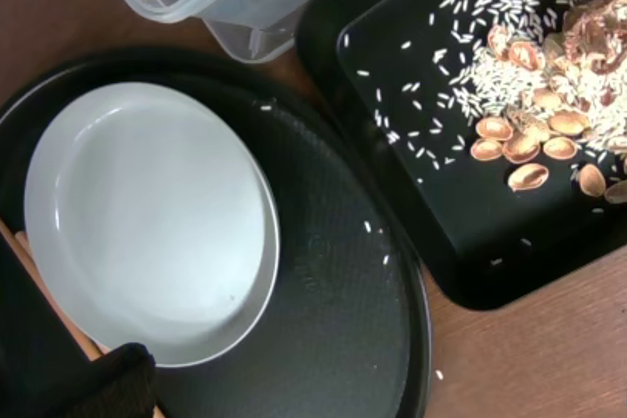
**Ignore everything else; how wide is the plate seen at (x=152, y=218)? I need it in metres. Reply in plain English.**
That'd be about 0.19 m.

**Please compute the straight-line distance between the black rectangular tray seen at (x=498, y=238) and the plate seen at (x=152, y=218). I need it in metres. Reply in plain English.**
Approximately 0.23 m.

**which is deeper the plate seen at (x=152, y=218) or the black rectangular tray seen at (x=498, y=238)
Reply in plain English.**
It's the plate.

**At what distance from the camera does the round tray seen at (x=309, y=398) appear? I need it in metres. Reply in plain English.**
Roughly 0.34 m from the viewpoint.

